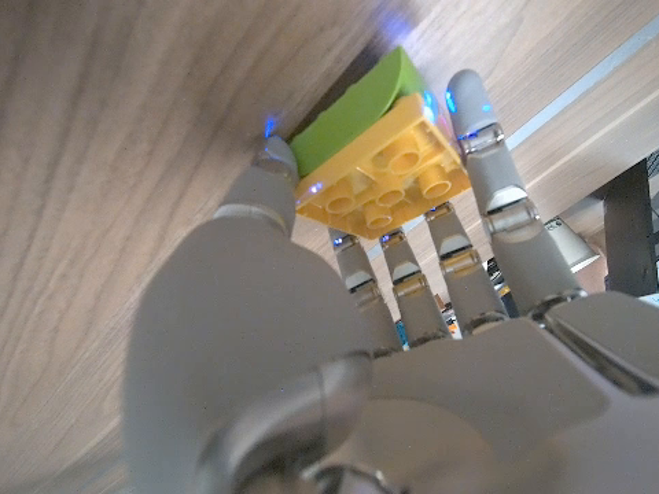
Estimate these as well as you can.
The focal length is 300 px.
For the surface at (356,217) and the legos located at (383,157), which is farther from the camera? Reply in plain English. Measured from the camera, the farther of the surface at (356,217) and the legos located at (383,157) is the surface at (356,217).
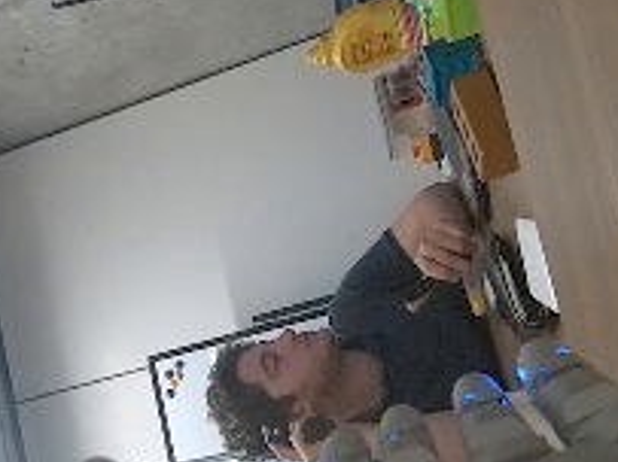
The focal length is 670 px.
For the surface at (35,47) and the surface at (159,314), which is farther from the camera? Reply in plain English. Measured from the camera, the farther of the surface at (35,47) and the surface at (159,314) is the surface at (159,314).
